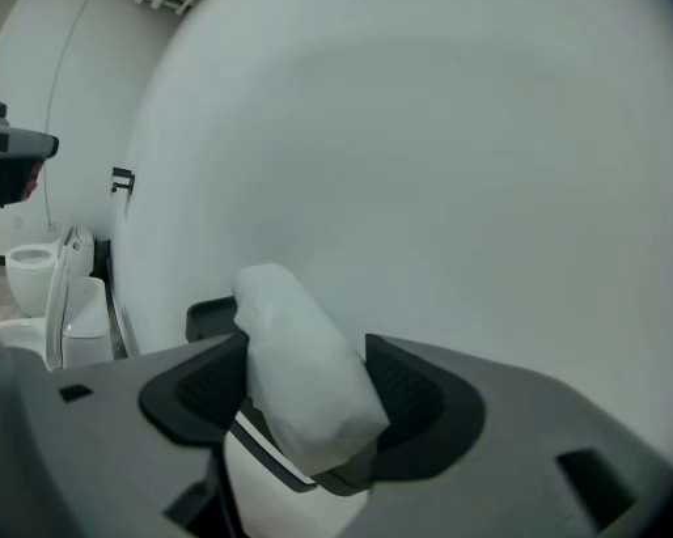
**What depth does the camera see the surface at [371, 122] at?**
About 0.143 m

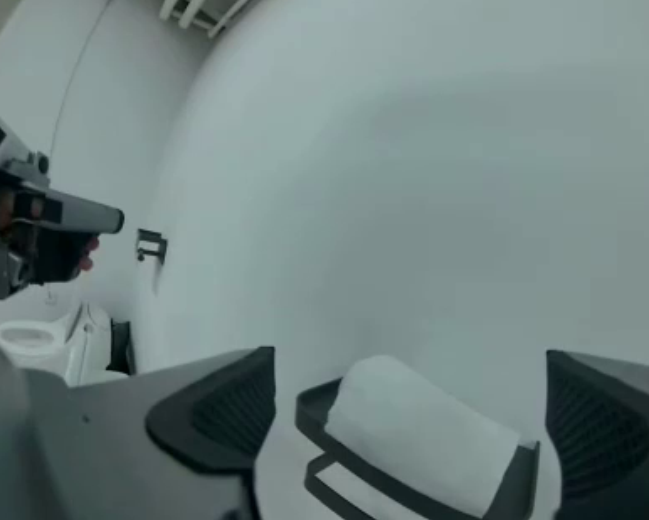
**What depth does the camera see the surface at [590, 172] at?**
About 0.116 m

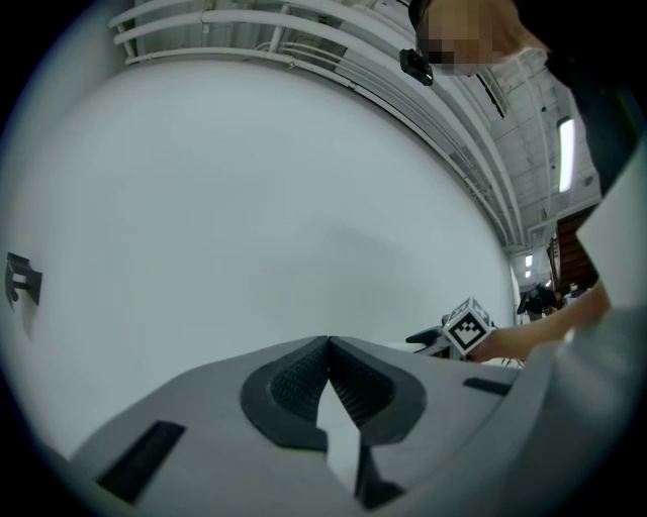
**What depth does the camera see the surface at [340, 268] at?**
About 0.366 m

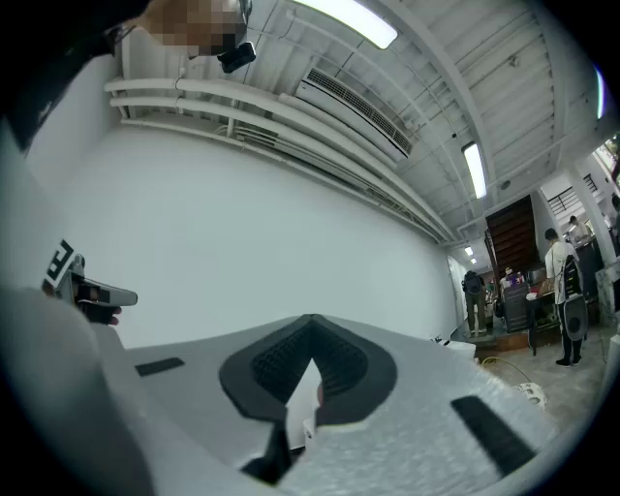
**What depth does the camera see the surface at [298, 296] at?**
About 0.991 m

